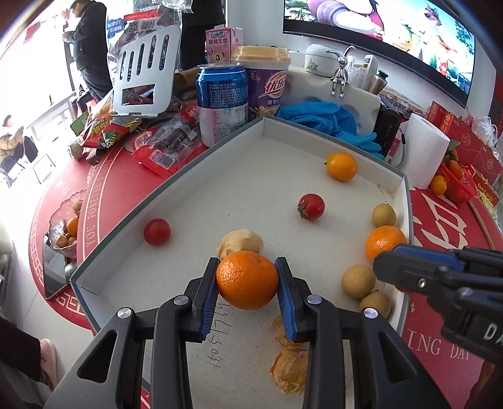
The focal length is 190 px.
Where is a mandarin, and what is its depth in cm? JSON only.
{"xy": [247, 277], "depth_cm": 9.1}
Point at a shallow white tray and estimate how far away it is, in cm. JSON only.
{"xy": [250, 182], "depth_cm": 19.9}
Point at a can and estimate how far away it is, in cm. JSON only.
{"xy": [220, 84], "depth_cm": 17.4}
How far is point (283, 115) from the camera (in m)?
0.246
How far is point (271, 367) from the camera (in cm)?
8.5
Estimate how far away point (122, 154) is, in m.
0.253
